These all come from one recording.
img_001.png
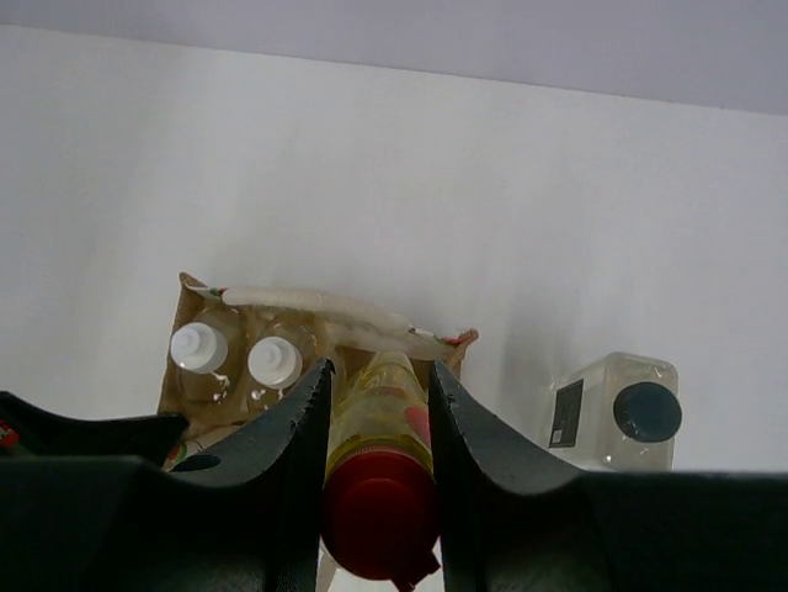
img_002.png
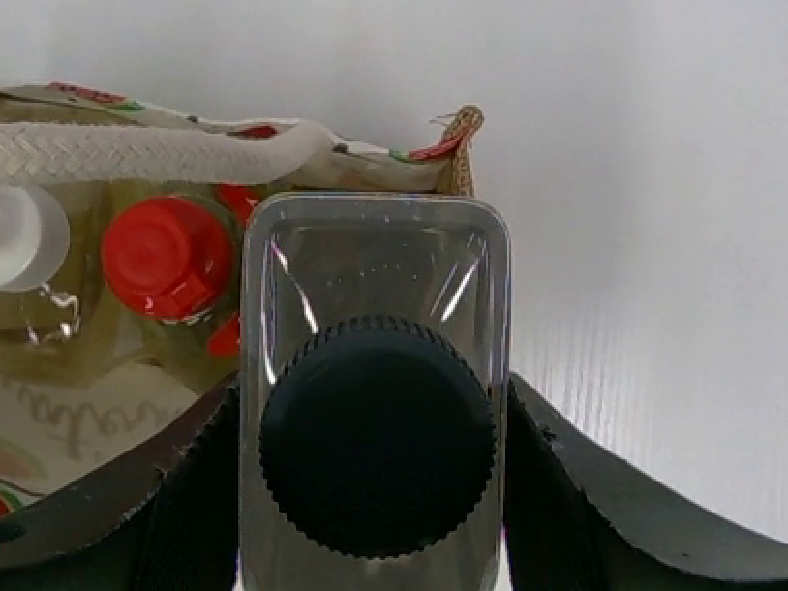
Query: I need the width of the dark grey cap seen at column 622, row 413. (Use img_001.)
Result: 38 millimeters
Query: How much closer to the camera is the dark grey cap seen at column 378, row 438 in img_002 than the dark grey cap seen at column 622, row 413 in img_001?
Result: 176 millimeters
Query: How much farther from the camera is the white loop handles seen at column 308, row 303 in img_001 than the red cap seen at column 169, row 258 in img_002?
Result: 177 millimeters
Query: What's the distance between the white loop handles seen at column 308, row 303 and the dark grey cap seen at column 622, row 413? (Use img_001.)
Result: 217 millimeters
